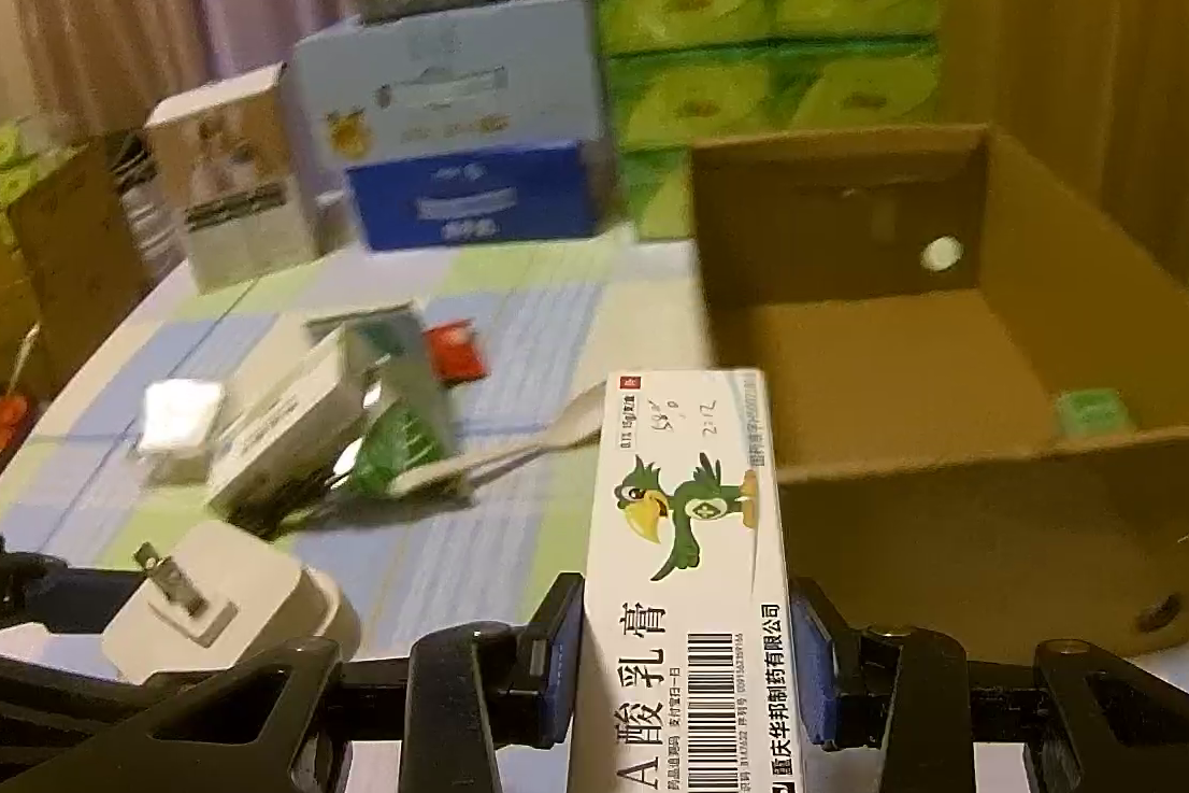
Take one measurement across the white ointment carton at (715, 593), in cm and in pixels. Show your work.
Actual size ~ 3.4 cm
Edge pixels: (584, 595), (788, 592)
Apparent size = sqrt((788 - 584)**2 + (595 - 592)**2) = 204 px
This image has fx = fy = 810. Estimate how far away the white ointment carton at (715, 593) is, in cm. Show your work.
Distance = focal length * actual size / apparent size = 810 * 3.4 / 204 = 13.5 cm
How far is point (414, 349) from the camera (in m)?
0.509
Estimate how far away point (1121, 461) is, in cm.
23.8
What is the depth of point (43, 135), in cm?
115.9
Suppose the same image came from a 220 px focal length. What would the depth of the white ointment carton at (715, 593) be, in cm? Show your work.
Distance = focal length * actual size / apparent size = 220 * 3.4 / 204 = 3.7 cm
